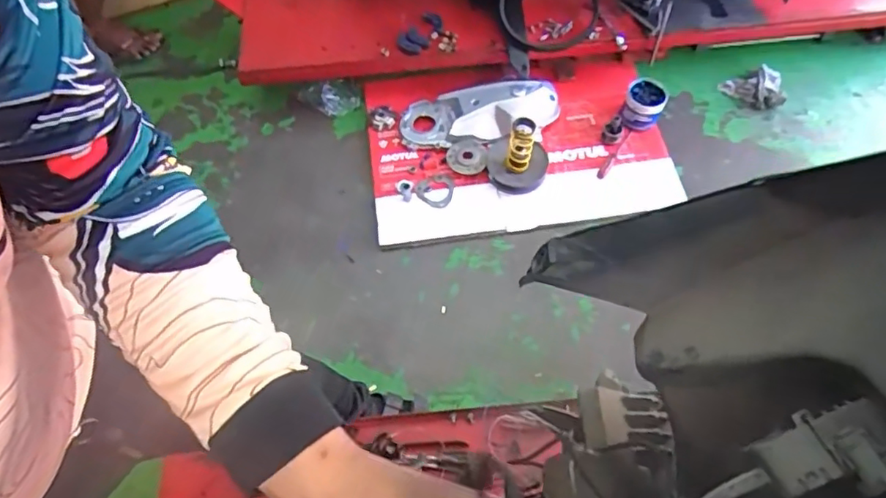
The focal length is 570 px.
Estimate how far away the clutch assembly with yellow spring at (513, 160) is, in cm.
147.0
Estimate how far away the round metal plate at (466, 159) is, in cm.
151.6
